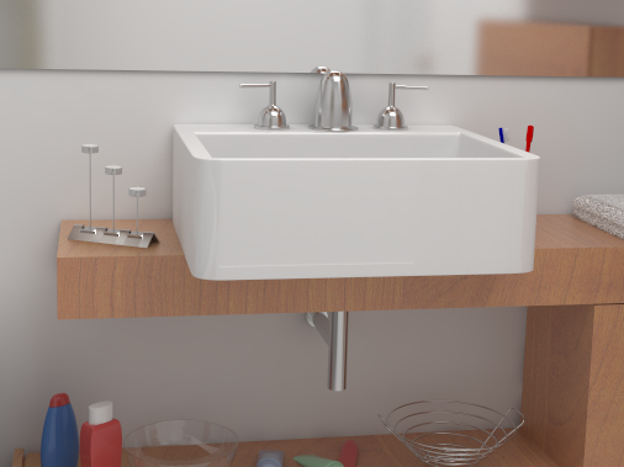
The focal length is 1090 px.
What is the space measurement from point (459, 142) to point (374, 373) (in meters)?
0.61

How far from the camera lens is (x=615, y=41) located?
258cm

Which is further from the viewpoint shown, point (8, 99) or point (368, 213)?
point (8, 99)

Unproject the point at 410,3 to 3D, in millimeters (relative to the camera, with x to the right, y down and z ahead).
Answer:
(223, -525, 2466)

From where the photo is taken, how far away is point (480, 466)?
2517mm

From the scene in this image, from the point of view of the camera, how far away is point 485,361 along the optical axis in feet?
8.86

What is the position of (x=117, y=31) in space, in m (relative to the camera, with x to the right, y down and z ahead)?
(-0.42, -0.44, 2.35)

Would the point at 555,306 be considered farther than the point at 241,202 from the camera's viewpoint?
Yes

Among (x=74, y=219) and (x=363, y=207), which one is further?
(x=74, y=219)

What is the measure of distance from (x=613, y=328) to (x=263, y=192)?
2.89 ft

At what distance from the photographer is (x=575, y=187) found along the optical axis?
104 inches

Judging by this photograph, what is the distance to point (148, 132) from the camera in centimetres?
242

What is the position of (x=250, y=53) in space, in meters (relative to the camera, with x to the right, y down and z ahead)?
(-0.14, -0.40, 2.42)

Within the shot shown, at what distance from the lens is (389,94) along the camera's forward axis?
7.99 ft

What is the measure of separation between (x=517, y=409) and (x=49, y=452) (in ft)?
3.43

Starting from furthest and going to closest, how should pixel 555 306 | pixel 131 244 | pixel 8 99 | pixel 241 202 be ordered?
pixel 555 306 > pixel 8 99 > pixel 131 244 > pixel 241 202

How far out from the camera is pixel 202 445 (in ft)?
8.17

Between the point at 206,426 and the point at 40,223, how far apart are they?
59 centimetres

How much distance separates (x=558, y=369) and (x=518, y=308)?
8.6 inches

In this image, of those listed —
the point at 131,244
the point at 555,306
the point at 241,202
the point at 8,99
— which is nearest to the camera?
the point at 241,202

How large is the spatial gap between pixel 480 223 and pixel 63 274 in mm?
794

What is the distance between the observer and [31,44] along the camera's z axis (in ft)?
7.62

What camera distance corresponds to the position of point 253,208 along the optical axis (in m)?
1.94
